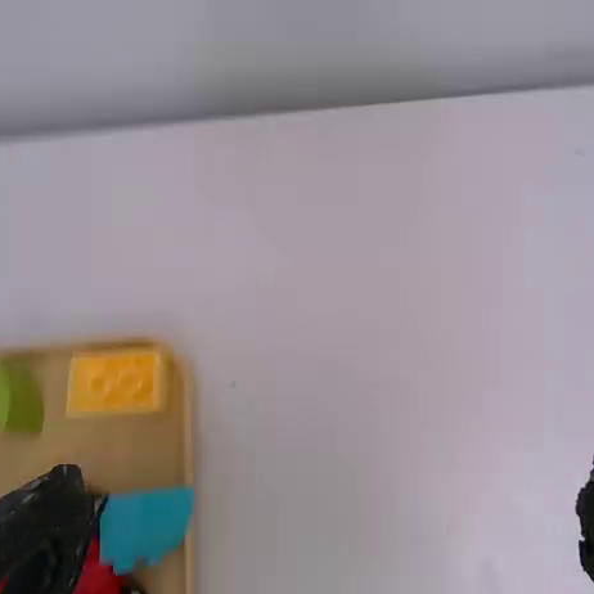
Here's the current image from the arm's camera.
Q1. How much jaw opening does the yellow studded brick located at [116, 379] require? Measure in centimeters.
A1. I'd estimate 3.6 centimeters.

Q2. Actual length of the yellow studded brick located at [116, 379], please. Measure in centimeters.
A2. My estimate is 5.4 centimeters.

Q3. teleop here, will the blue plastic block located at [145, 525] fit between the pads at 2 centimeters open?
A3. No

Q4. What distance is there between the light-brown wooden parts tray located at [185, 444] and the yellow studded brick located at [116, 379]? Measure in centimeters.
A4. Roughly 5.1 centimeters in a straight line.

